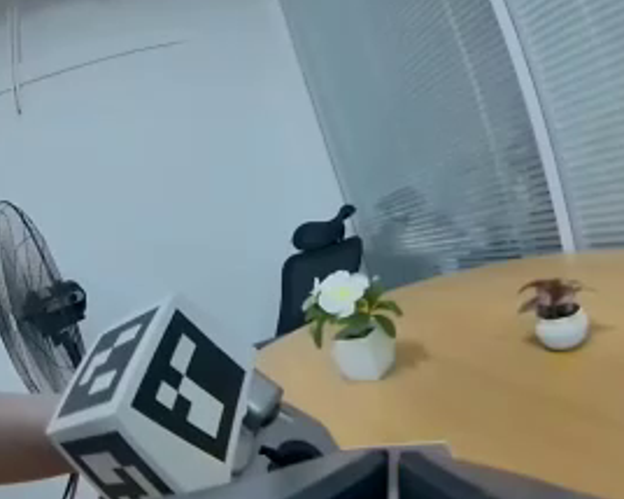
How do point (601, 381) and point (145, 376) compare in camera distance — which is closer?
point (145, 376)

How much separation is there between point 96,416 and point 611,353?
0.426 meters

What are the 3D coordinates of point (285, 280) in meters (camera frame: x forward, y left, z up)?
(1.618, 0.124, -0.142)

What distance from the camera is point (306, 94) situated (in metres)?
1.758

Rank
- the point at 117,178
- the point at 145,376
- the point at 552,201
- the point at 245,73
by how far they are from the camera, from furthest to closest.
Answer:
the point at 245,73 > the point at 117,178 > the point at 552,201 > the point at 145,376

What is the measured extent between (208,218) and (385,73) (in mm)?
1033

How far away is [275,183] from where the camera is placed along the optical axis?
177.8 centimetres

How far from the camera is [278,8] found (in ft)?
5.542

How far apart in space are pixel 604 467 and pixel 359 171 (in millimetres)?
1424

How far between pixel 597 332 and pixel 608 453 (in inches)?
8.20

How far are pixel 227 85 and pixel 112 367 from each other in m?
1.894

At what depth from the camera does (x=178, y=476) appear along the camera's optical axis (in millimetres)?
118

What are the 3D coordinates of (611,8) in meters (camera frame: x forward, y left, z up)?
(0.434, -0.524, 0.479)

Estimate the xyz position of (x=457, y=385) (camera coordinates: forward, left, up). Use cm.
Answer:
(35.5, -16.1, -15.6)

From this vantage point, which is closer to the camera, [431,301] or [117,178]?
[431,301]

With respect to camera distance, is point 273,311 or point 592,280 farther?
point 273,311

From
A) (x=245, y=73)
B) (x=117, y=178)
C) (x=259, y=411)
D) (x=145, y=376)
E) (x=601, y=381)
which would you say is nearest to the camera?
(x=145, y=376)

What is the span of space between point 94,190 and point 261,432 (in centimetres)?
174.9

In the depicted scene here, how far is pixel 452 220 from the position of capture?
3.475 feet

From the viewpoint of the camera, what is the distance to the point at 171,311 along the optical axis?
15.7 cm

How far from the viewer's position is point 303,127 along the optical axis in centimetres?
177.4

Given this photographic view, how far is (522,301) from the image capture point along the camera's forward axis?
506mm

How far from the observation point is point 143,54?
1.685 m
